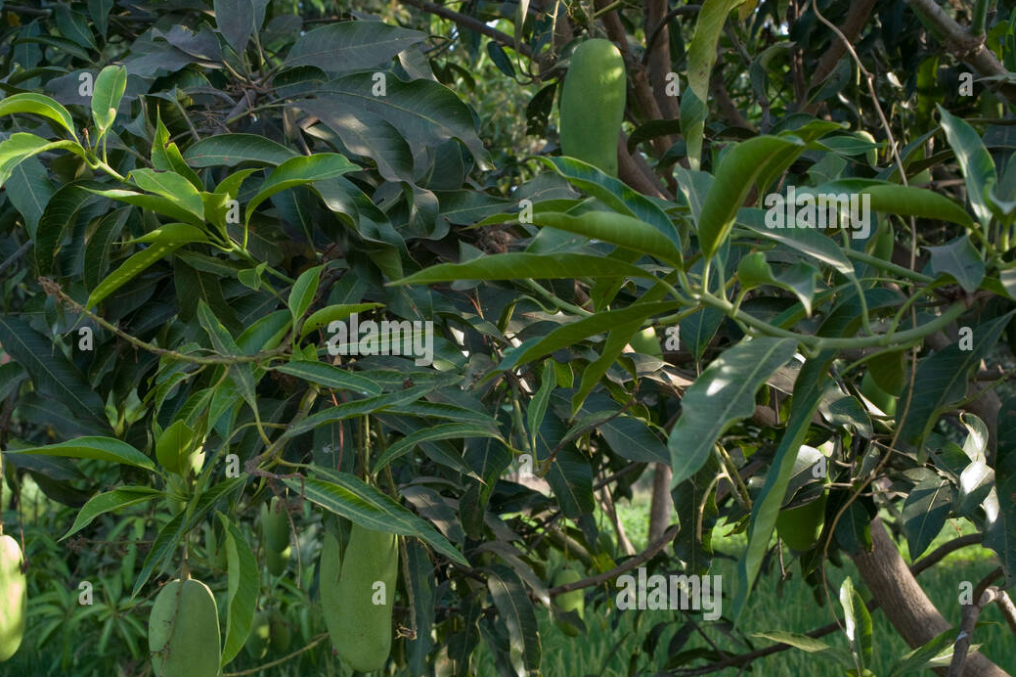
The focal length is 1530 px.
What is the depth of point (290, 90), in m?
1.494
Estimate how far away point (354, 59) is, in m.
1.503
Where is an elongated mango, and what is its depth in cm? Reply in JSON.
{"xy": [188, 654], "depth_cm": 128.7}
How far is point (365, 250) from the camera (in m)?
1.379
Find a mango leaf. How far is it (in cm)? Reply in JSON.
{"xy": [779, 470], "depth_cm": 99.3}
